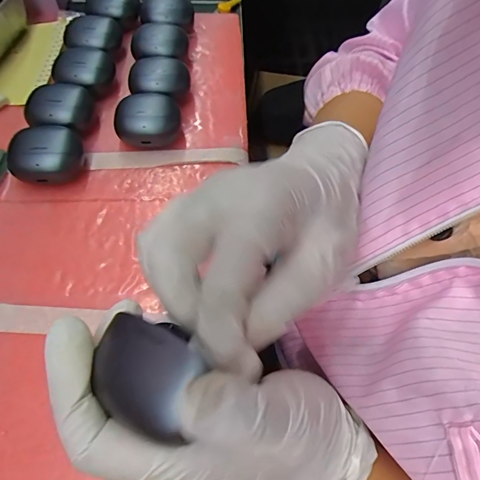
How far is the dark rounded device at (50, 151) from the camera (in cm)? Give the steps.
Opposite edges: (6, 154), (84, 154)
True size ≈ 6.3 cm
Apparent size = 84 − 6 = 78 px
Focal length ≈ 380 px
Distance from the camera = focal length × true size ÷ apparent size = 380 × 6.3 ÷ 78 = 30.7 cm
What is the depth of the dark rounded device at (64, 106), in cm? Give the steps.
Opposite edges: (24, 109), (95, 109)
True size ≈ 6.3 cm
Apparent size = 95 − 24 = 71 px
Distance from the camera = focal length × true size ÷ apparent size = 380 × 6.3 ÷ 71 = 33.7 cm
